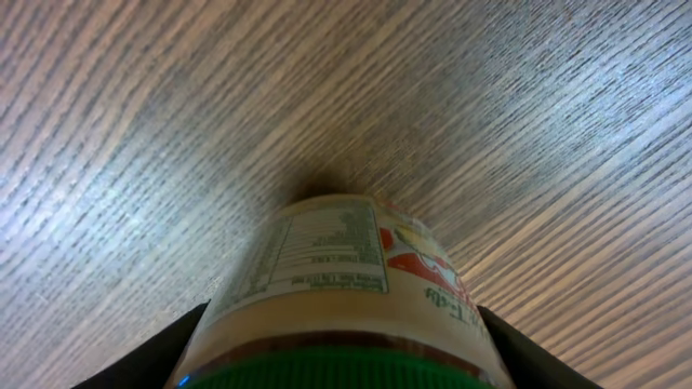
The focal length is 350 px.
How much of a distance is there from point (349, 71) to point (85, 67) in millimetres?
74

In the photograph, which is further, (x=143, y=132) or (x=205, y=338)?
(x=143, y=132)

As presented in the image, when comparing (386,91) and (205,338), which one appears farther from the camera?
(386,91)

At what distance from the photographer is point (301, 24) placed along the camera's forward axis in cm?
9.6

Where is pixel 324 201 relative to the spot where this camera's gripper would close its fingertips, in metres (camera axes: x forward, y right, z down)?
(0.007, -0.005, -0.033)

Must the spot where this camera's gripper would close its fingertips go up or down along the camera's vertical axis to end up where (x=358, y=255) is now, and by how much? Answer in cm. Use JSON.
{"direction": "up", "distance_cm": 2.1}

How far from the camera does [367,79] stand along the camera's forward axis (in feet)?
0.341

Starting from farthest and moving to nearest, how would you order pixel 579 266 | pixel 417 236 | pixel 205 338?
pixel 579 266, pixel 417 236, pixel 205 338

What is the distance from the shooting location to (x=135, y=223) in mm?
118

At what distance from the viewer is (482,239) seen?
131 millimetres

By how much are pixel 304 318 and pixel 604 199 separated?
0.124 metres

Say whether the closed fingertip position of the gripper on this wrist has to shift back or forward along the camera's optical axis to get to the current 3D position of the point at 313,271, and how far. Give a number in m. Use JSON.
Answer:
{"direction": "back", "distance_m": 0.023}

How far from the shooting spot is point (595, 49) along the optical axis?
10.4cm

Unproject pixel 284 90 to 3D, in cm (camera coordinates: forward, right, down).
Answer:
(10.4, -1.7, -3.1)

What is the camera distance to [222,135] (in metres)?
0.108

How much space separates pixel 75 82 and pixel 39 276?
74 mm

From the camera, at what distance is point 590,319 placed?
153 mm

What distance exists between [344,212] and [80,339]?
4.94 inches

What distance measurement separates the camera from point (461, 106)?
0.109 metres

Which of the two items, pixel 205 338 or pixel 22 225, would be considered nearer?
pixel 205 338

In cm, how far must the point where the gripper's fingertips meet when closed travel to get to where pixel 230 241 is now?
5.2

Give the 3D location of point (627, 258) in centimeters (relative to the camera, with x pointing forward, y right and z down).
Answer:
(13.9, 11.5, 2.6)

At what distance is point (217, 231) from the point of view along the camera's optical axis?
12.2cm

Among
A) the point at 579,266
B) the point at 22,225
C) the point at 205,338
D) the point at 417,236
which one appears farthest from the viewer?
the point at 579,266

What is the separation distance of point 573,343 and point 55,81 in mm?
220

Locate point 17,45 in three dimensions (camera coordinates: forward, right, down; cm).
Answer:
(9.4, -8.8, -4.0)

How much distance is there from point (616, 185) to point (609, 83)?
3.8cm
